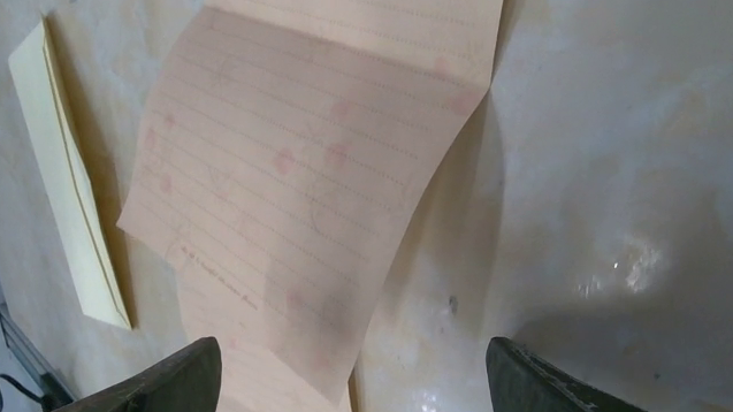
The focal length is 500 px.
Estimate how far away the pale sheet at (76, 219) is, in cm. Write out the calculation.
Actual size ≈ 22.1 cm
Endpoints: (25, 39), (105, 321)
Size in the image = √((105 - 25)² + (321 - 39)²) = 293 px
Depth = focal length · actual size / size in the image = 500 · 22.1 / 293 = 37.7 cm
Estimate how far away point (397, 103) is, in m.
0.146
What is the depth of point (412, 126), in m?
0.141
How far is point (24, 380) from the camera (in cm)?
76.1
